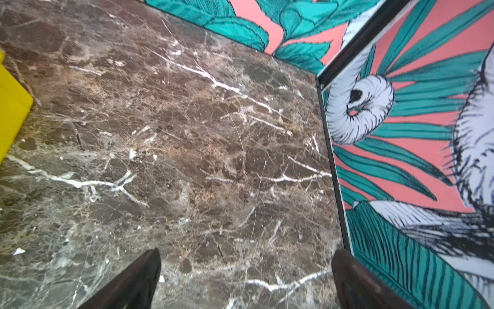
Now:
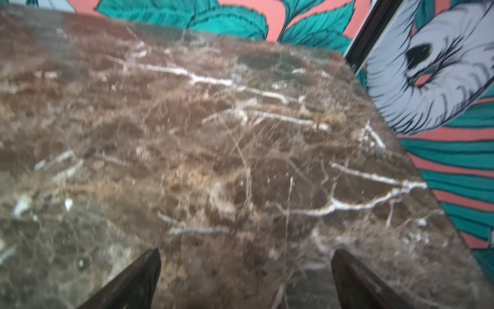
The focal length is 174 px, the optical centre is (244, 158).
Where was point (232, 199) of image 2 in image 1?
[235, 167]
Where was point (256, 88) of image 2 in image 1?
[254, 98]
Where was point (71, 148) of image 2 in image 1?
[148, 125]
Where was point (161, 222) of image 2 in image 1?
[202, 173]
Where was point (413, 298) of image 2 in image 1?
[305, 219]
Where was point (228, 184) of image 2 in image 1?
[233, 159]
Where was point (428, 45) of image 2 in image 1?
[361, 92]
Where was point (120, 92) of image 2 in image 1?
[168, 87]
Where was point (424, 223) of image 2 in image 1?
[322, 192]
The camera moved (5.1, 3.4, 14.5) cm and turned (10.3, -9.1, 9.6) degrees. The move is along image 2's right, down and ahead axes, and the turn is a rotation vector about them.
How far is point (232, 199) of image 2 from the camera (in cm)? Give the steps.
In image 1: (235, 167)
Lens distortion: small
Corrected for the turn = (235, 167) rotated by (-10.3, 9.1, -9.6) degrees = (267, 198)
Shift in x = 267 − 232 = 35 px
Pixels from centre = 267 − 244 = 23 px
Depth = (focal length × move right − pixels from centre × move ahead) / shift = (174 × 5.1 − 23 × 14.5) / 35 = (887.4 − 333.5) / 35 = 553.9 / 35 = 15.8 cm
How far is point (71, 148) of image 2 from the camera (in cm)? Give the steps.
In image 1: (148, 125)
Lens distortion: small
Corrected for the turn = (148, 125) rotated by (-10.3, 9.1, -9.6) degrees = (181, 171)
Shift in x = 181 − 71 = 110 px
Pixels from centre = 181 − 244 = -63 px
Depth = (focal length × move right − pixels from centre × move ahead) / shift = (174 × 5.1 − (-63) × 14.5) / 110 = (887.4 − (-913.5)) / 110 = 1800.9 / 110 = 16.4 cm
